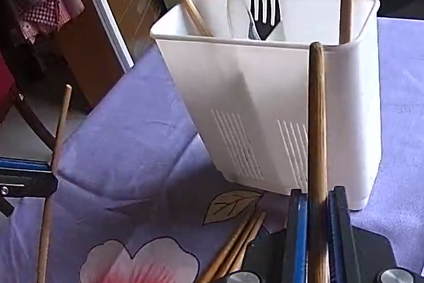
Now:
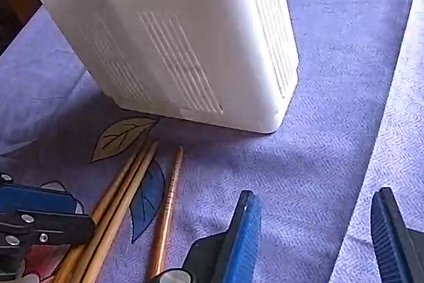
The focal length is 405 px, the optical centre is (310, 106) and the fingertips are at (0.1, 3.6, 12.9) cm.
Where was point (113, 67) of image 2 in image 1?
[236, 153]
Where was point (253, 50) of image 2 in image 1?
[362, 155]
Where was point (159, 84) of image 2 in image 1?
[276, 169]
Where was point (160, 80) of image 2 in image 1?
[278, 167]
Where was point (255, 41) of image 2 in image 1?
[363, 148]
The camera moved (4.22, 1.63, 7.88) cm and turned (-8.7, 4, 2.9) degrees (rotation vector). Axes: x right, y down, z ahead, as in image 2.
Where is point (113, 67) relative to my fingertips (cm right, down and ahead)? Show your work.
Same point in image 1: (236, 153)
Lens distortion: too large to triangulate
Depth ≈ 22.4 cm
Right of the camera ≈ -12.0 cm
Down from the camera ≈ -2.3 cm
From the fingertips = (right, down, depth) - fingertips = (-12.0, -2.3, 22.4) - (0.1, 3.6, 12.9) = (-12.1, -5.9, 9.5) cm
Would the fingertips close on that exact spot? no
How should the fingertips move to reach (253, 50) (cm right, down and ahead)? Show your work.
Same point in image 1: (362, 155)
Lens distortion: small
Without the rotation = (362, 155) rotated by (8.7, -4, -2.9) degrees = (334, 91)
Parallax in x = 334 - 253 = 81 px
Pixels from centre = 334 - 310 = 24 px
Depth = (focal length · move right - pixels from centre · move ahead) / parallax = (405 · 4.22 - 24 · 7.88) / 81 = (1709.1 - 189.12) / 81 = 1519.98 / 81 = 18.8 cm
Right of the camera = (x - centre x) · depth / focal length = (253 - 310) · 18.8 / 405 = -2.6 cm
Down from the camera = (y - centre y) · depth / focal length = (50 - 106) · 18.8 / 405 = -2.6 cm
From the fingertips = (right, down, depth) - fingertips = (-2.6, -2.6, 18.8) - (0.1, 3.6, 12.9) = (-2.7, -6.2, 5.9) cm
Would the fingertips close on that exact spot? no
